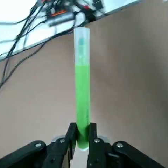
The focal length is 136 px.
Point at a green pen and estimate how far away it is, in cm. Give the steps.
Pixel: (82, 84)
Edges: (81, 27), (82, 149)
Size in the image = √((82 − 81)² + (149 − 27)²) = 122 px
Physical size ≈ 12.4 cm
Depth = focal length × physical size ÷ size in the image = 136 × 12.4 ÷ 122 = 13.8 cm
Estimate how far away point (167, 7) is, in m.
0.48
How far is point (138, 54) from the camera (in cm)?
46.7
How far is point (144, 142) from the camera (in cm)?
44.2
